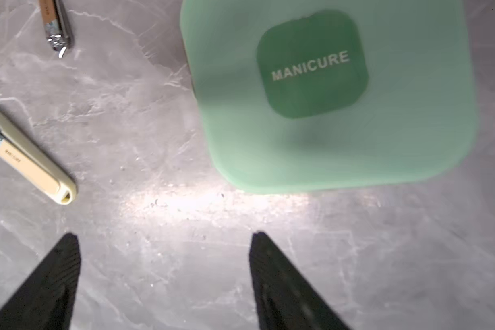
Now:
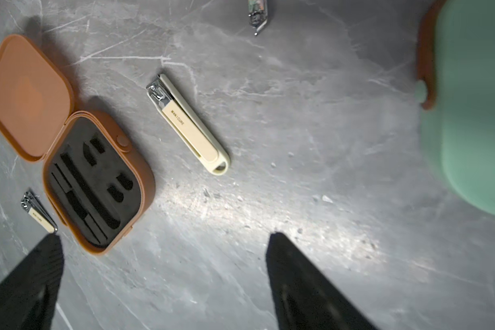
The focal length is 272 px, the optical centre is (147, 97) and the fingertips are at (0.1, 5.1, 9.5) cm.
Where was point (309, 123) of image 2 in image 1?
[130, 134]
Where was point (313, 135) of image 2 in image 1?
[135, 146]
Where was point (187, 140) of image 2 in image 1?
[28, 177]
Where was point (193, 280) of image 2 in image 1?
[77, 312]
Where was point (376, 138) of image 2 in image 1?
[183, 136]
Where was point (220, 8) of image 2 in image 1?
[31, 35]
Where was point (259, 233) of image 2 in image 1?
[117, 250]
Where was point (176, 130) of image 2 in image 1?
[16, 169]
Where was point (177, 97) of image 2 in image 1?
[10, 134]
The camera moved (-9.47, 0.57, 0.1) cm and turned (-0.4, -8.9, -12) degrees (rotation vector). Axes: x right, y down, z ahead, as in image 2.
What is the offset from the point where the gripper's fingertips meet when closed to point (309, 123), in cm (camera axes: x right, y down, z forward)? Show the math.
Same point in image 1: (130, 134)
Lens distortion: small
Corrected for the turn = (130, 134) rotated by (0.4, 8.9, 12) degrees = (165, 132)
Parallax in x = 165 − 309 = -144 px
Pixels from centre = 165 − 147 = 18 px
Depth = (focal length × move right − pixels from centre × move ahead) ÷ parallax = (272 × (-9.47) − 18 × 0.1) ÷ (-144) = (-2575.84 − 1.8) ÷ (-144) = -2577.64 ÷ (-144) = 17.9 cm
Right of the camera = (x − centre x) × depth ÷ focal length = (309 − 147) × 17.9 ÷ 272 = 10.7 cm
Down from the camera = (y − centre y) × depth ÷ focal length = (123 − 97) × 17.9 ÷ 272 = 1.7 cm
From the fingertips = (right, down, depth) − fingertips = (10.7, 1.7, 17.9) − (0.1, 5.1, 9.5) = (10.6, -3.4, 8.4) cm
Between the fingers? no
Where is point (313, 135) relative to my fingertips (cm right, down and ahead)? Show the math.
Same point in image 1: (135, 146)
Lens distortion: small
Corrected for the turn = (135, 146) rotated by (0.4, 8.9, 12) degrees = (167, 145)
Parallax in x = 167 − 313 = -146 px
Pixels from centre = 167 − 147 = 20 px
Depth = (focal length × move right − pixels from centre × move ahead) ÷ parallax = (272 × (-9.47) − 20 × 0.1) ÷ (-146) = (-2575.84 − 2) ÷ (-146) = -2577.84 ÷ (-146) = 17.7 cm
Right of the camera = (x − centre x) × depth ÷ focal length = (313 − 147) × 17.7 ÷ 272 = 10.8 cm
Down from the camera = (y − centre y) × depth ÷ focal length = (135 − 97) × 17.7 ÷ 272 = 2.5 cm
From the fingertips = (right, down, depth) − fingertips = (10.8, 2.5, 17.7) − (0.1, 5.1, 9.5) = (10.7, -2.6, 8.2) cm
Between the fingers? no
